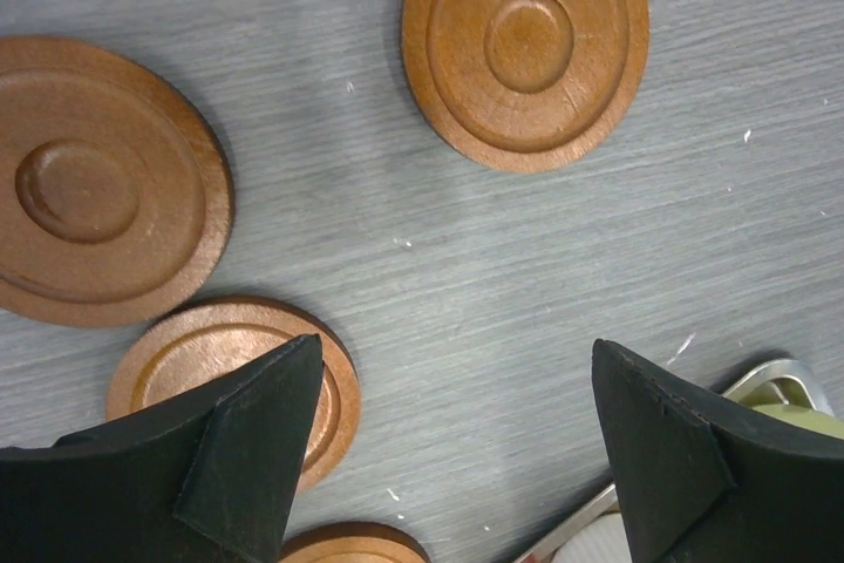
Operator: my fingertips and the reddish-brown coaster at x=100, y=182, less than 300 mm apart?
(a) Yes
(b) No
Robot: a
